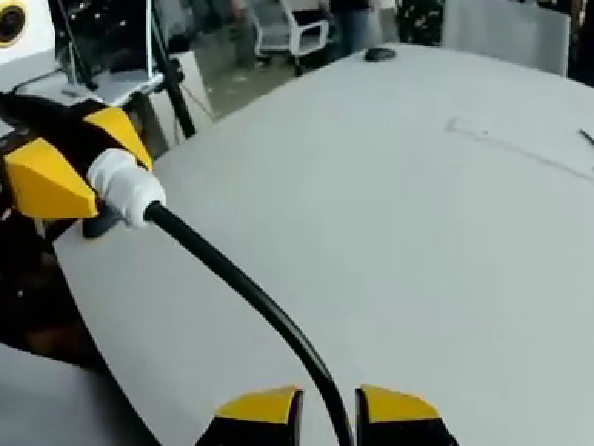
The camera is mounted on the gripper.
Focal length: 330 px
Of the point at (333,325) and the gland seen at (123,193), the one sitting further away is the point at (333,325).
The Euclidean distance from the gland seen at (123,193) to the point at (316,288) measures 9in.
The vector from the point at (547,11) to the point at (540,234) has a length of 37in.
